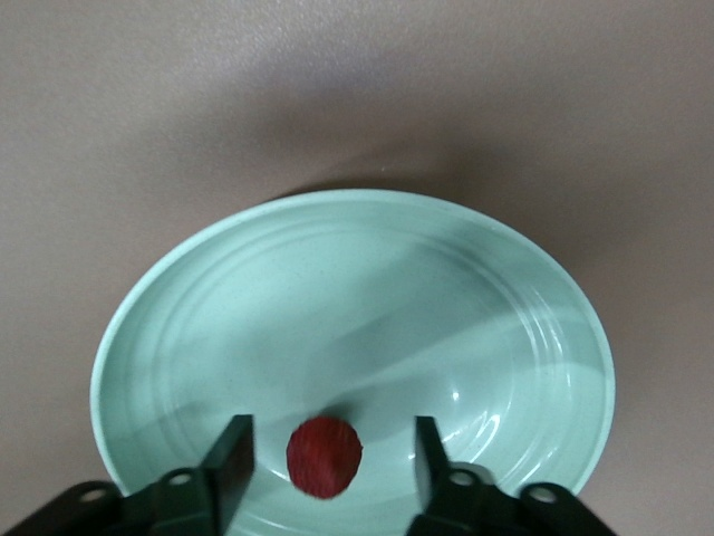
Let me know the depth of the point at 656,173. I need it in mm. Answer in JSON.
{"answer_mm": 154}
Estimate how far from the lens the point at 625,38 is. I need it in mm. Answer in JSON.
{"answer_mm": 136}
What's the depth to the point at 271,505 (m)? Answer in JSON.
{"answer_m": 0.204}
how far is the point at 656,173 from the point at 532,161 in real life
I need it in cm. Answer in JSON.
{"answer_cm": 4.6}
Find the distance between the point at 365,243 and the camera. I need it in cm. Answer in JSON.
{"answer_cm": 15.5}
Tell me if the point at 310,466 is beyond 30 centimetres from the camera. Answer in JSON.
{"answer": false}
